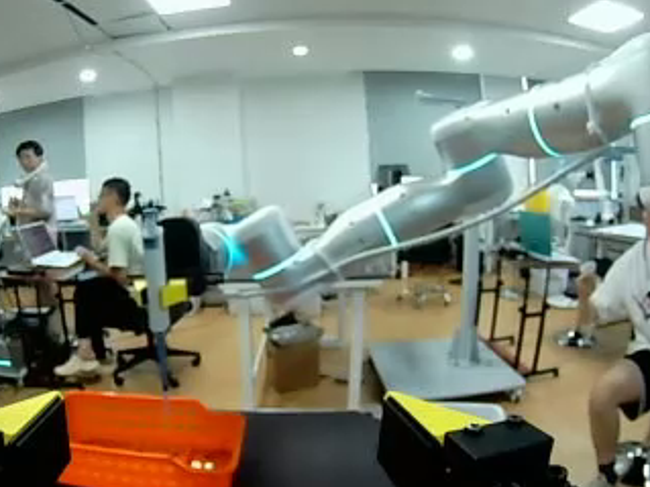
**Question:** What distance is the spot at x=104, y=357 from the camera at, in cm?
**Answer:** 237.9 cm, roughly.

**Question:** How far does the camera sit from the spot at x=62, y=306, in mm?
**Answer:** 2612 mm.

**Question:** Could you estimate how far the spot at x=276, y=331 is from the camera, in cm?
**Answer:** Its depth is about 247.7 cm.

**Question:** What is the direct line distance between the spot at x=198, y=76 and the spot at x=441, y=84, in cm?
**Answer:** It comes to 317.4 cm.

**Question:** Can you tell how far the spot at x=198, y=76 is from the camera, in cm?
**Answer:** Close to 490.7 cm.

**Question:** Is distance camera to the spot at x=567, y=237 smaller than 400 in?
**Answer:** yes

